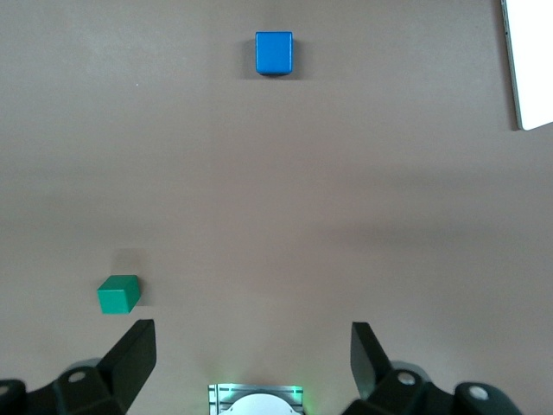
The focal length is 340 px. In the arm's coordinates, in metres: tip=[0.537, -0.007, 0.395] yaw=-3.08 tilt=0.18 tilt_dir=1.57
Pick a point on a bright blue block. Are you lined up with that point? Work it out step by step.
Bright blue block: at (273, 45)
Spot straight below the gripper: (271, 174)
Gap right in the image ≈ 0.006 m
Gap up in the image ≈ 0.184 m
Image right, in the arm's axes = (cos(yaw), sin(yaw)) = (cos(-3.08), sin(-3.08)) = (-0.998, -0.062)
Image up, in the arm's axes = (-sin(yaw), cos(yaw)) = (0.062, -0.998)
Move = gap right · image right + gap up · image up = 0.006 · (-0.998, -0.062) + 0.184 · (0.062, -0.998) = (0.005, -0.184) m
Goal = tip + move = (0.537, -0.007) + (0.005, -0.184) = (0.542, -0.191) m
Length of the move = √(0.005² + (-0.184)²) = 0.184 m
Lined up (within 0.02 m)? 0.184 ≥ 0.02, so no
